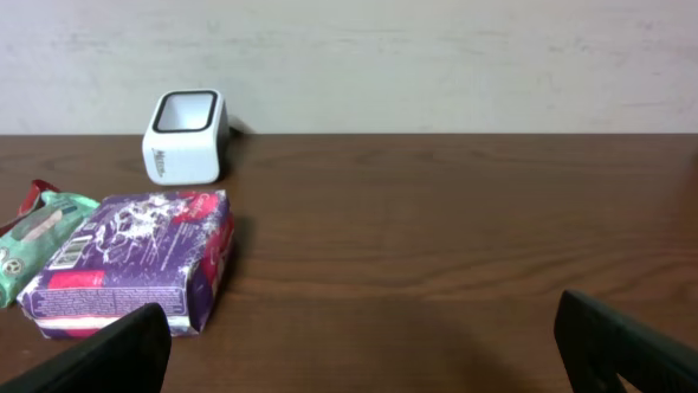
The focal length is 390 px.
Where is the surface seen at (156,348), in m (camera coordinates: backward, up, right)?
(-0.089, -0.035, -0.044)

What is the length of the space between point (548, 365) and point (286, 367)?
181mm

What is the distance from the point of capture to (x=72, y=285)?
0.268 metres

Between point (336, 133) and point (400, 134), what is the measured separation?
0.102m

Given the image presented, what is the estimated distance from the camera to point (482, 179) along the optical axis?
0.482 metres

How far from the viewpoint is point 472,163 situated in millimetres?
517

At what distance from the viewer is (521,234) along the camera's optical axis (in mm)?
386

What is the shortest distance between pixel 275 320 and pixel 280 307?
14 mm

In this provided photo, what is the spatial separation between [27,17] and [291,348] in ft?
1.980

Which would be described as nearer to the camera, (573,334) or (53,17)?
(573,334)

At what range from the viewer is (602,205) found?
42.7 centimetres

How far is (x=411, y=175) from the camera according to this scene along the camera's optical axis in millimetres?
494

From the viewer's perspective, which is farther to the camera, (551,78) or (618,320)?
(551,78)

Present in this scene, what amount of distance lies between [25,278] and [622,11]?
74.4 centimetres

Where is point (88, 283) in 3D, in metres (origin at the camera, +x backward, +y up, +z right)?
(-0.269, -0.061, -0.182)

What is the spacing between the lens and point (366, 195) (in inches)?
17.88

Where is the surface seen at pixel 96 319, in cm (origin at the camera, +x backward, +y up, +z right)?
(-27.4, -8.7, -17.9)

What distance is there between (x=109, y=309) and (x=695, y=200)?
0.596 meters

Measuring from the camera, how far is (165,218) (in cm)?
31.3

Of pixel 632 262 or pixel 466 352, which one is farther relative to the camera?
pixel 632 262

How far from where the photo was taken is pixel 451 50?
543 millimetres

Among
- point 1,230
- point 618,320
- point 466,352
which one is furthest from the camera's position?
point 1,230

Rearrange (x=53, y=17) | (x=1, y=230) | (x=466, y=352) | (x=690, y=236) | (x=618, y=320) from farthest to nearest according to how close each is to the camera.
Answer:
(x=53, y=17)
(x=690, y=236)
(x=1, y=230)
(x=466, y=352)
(x=618, y=320)
